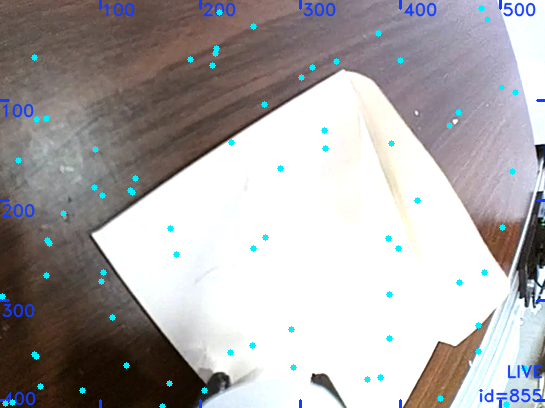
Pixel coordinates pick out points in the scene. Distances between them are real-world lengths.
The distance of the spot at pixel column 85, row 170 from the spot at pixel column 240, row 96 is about five centimetres.
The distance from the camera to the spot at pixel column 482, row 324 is twenty-six centimetres.
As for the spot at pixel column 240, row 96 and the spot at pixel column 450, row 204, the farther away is the spot at pixel column 450, row 204.
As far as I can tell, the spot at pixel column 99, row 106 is eight centimetres from the camera.
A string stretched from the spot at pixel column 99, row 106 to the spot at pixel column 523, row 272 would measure forty-three centimetres.
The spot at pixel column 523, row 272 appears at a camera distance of thirty-four centimetres.
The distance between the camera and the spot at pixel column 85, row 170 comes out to eight centimetres.
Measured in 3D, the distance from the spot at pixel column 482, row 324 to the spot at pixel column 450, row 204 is nineteen centimetres.
